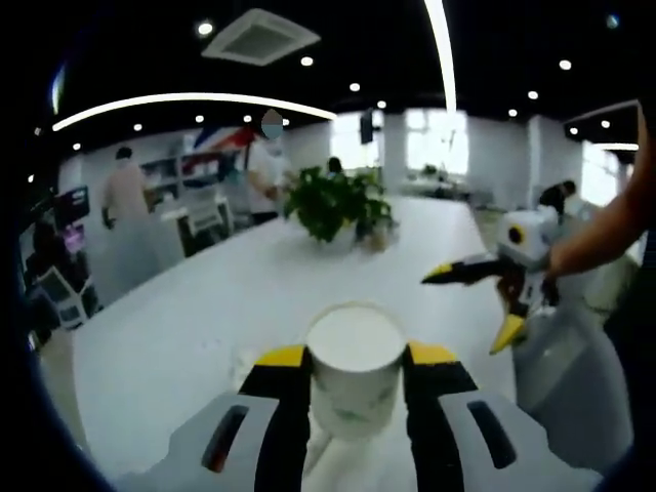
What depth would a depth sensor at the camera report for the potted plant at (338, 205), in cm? 69.0
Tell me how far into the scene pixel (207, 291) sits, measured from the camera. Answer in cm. 57.3
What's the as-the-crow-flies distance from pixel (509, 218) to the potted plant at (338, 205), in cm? 53.5
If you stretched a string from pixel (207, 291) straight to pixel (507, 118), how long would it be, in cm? 587.1
